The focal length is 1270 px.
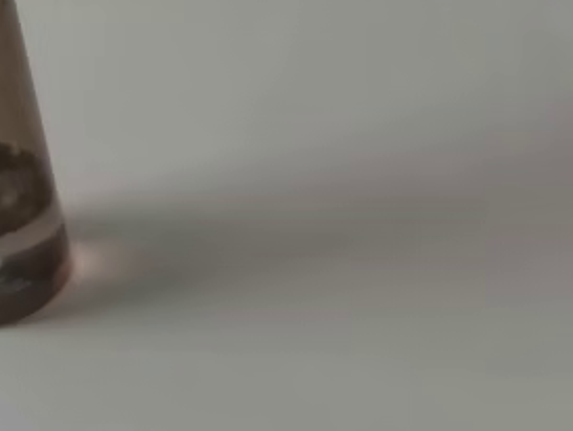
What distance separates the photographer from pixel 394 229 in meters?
0.53

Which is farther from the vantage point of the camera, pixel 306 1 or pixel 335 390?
pixel 306 1

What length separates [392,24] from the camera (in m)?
0.63

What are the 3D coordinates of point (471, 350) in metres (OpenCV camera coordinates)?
(0.070, 0.051, 0.478)

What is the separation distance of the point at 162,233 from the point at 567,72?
0.21m

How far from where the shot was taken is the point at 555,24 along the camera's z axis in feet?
2.06

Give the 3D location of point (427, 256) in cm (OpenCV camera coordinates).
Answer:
(5.7, 1.6, 51.5)

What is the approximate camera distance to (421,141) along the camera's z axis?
566 mm

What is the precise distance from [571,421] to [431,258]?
0.311 ft

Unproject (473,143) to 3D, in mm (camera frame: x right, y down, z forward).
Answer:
(83, -32, 565)

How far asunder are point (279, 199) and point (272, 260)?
0.04 metres

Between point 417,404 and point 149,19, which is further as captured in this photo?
point 149,19

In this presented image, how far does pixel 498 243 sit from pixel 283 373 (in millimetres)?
112

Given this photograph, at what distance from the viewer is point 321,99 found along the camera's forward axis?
588 mm

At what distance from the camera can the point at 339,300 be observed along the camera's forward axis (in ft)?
1.63

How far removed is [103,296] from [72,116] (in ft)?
0.37

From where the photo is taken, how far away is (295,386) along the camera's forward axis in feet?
1.53

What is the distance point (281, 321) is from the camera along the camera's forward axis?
49.0 cm

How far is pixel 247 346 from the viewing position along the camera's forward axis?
48.1 cm

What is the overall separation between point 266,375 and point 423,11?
0.24 meters
